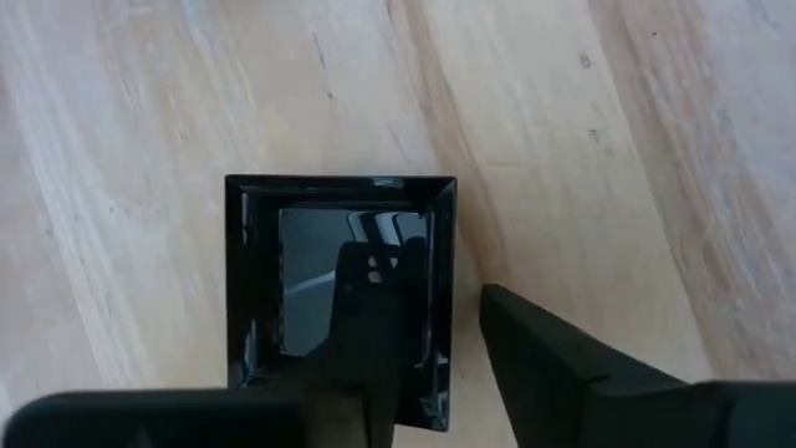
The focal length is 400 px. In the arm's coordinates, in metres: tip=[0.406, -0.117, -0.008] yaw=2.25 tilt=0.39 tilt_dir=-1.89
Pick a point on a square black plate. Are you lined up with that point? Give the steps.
Square black plate: at (338, 280)
Going straight down, the gripper lands at: (438, 298)
Offset right in the picture ≈ -0.024 m
Offset up in the picture ≈ 0.005 m
Picture right, in the arm's axes = (cos(yaw), sin(yaw)) = (cos(2.25), sin(2.25)) = (-0.628, 0.778)
Picture up, in the arm's axes = (-sin(yaw), cos(yaw)) = (-0.778, -0.628)
Move = offset right * picture right + offset up * picture up = -0.024 * (-0.628, 0.778) + 0.005 * (-0.778, -0.628) = (0.011, -0.022) m
Target = tip + move = (0.406, -0.117) + (0.011, -0.022) = (0.417, -0.139) m
Distance to move = sqrt(0.011^2 + (-0.022)^2) = 0.025 m
Lined up (within 0.02 m)? 0.025 >= 0.02, so no
